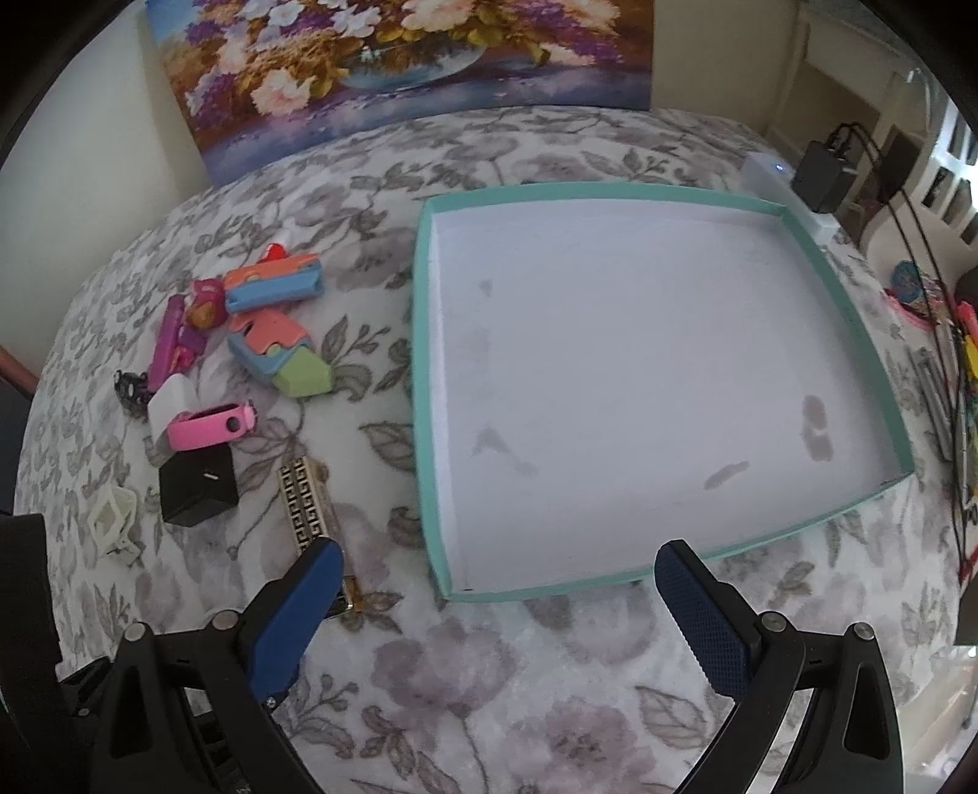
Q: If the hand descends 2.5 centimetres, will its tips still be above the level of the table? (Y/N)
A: Y.
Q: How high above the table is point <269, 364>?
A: 1.7 centimetres.
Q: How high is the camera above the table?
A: 17.0 centimetres.
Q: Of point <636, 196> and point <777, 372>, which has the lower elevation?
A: Point <777, 372>.
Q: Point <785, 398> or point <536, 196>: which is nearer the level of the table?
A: Point <785, 398>.
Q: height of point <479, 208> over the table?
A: 1.9 centimetres.
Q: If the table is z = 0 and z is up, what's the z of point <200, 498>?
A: 2.7 centimetres.
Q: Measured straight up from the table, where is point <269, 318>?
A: 1.9 centimetres.
